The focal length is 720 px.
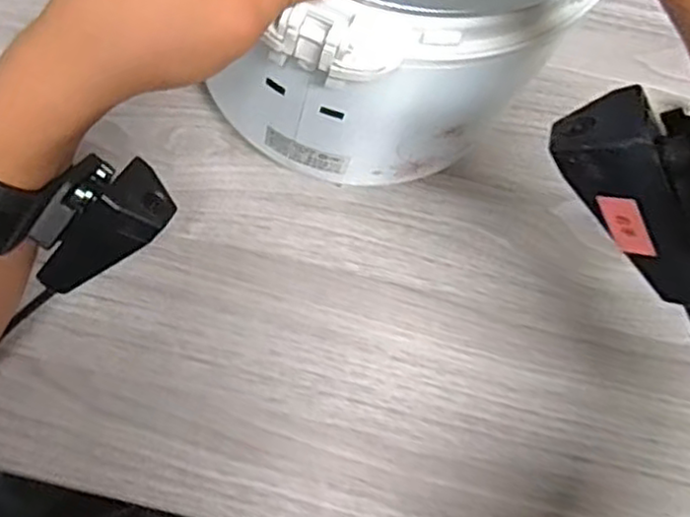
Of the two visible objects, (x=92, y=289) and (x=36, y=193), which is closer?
(x=36, y=193)

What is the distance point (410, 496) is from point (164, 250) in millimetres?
193

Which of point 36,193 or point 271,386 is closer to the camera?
point 36,193

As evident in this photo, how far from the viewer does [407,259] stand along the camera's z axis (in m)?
0.453

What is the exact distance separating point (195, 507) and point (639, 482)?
0.243 meters

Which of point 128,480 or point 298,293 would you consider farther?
point 298,293

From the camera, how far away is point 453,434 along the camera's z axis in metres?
0.429

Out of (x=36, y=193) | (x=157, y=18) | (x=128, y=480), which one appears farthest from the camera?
(x=128, y=480)

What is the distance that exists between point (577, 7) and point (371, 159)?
13.0 cm

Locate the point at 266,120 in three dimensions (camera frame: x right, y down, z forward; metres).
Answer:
(-0.044, -0.076, 0.388)

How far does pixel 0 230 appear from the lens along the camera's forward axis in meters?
0.265

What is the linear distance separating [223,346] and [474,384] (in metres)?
0.145

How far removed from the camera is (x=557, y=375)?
1.466ft

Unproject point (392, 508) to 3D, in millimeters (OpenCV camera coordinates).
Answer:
(22, 131, 415)

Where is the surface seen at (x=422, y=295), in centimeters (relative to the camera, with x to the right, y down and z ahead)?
(4.4, 2.0, 44.9)

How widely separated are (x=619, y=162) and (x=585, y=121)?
2.0 centimetres

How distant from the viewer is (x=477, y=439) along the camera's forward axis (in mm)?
430

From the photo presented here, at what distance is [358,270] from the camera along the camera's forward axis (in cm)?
44.6

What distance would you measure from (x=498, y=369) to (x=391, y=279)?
0.078 m

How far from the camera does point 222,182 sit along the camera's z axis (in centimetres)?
44.7

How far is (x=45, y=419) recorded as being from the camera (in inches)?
15.39

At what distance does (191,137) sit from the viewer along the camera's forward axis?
1.474 ft

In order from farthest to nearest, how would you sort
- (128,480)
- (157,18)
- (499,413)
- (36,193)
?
(499,413) → (128,480) → (36,193) → (157,18)
